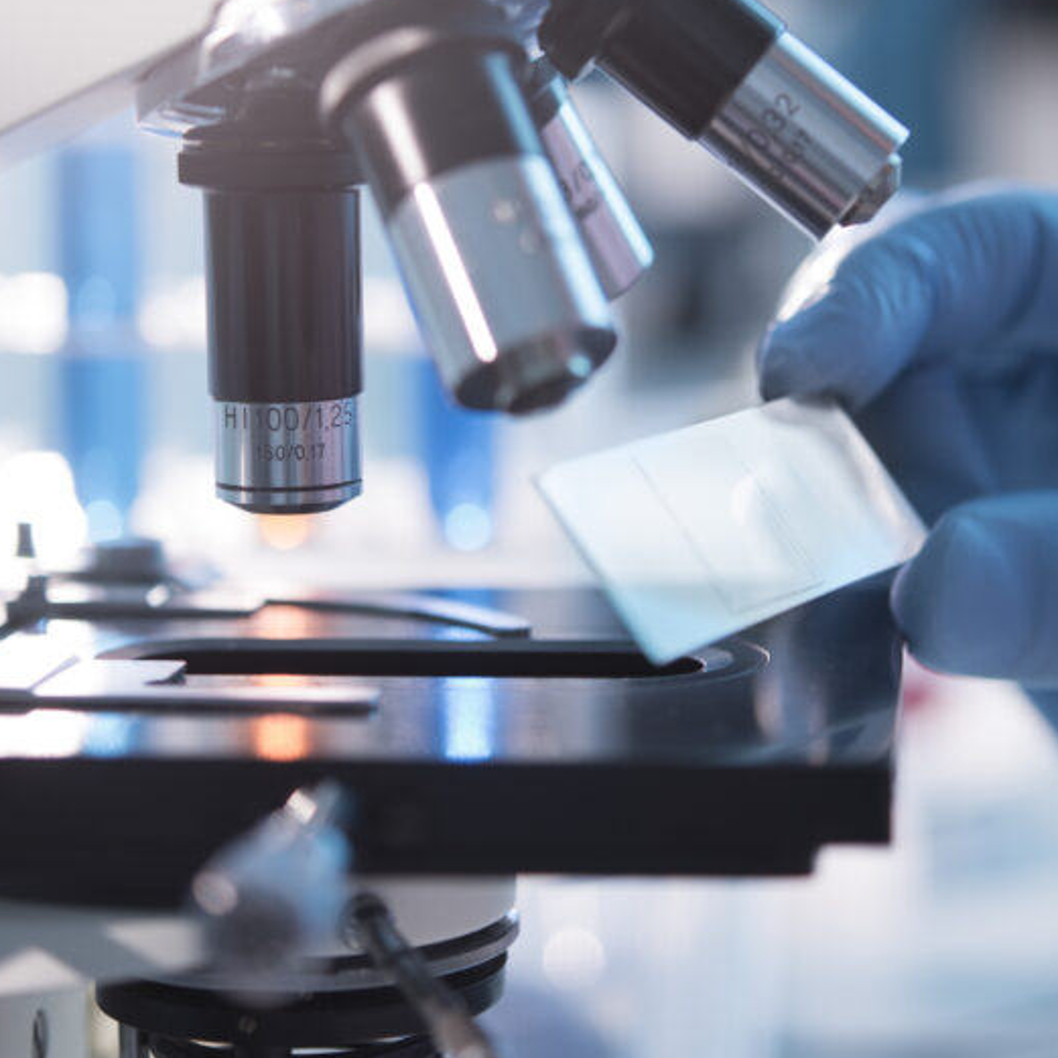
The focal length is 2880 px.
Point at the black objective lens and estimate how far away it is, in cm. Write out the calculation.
Location: (283, 325)
Endpoints: (275, 151), (291, 512)
Size in the image = √((291 - 275)² + (512 - 151)²) = 361 px
Actual size ≈ 4.0 cm
Depth = focal length · actual size / size in the image = 2880 · 4.0 / 361 = 31.9 cm
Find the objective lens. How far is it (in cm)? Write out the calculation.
Location: (472, 204)
Endpoints: (409, 1), (543, 409)
Size in the image = √((543 - 409)² + (409 - 1)²) = 429 px
Actual size ≈ 4.1 cm
Depth = focal length · actual size / size in the image = 2880 · 4.1 / 429 = 27.5 cm
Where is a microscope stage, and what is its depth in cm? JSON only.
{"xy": [285, 709], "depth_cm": 31.2}
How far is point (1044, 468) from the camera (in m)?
0.44
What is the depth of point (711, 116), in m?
0.31
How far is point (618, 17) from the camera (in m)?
0.30
